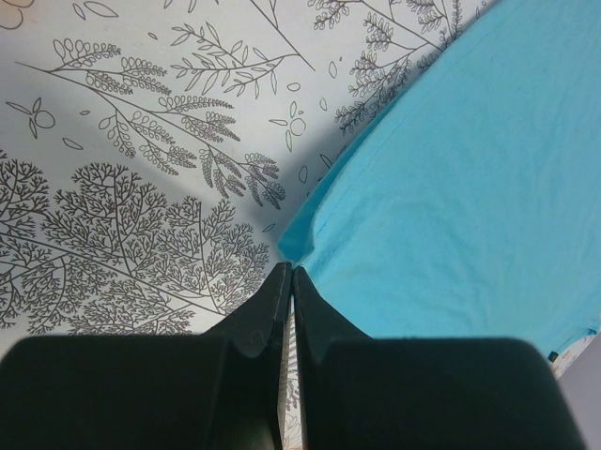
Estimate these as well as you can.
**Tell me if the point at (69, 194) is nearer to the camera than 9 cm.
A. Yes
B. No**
B

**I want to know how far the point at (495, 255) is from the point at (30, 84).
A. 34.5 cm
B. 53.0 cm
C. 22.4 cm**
A

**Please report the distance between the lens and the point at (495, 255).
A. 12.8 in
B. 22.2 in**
A

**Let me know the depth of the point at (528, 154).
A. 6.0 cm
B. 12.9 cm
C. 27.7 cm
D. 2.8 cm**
C

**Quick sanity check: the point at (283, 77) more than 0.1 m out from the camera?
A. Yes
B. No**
A

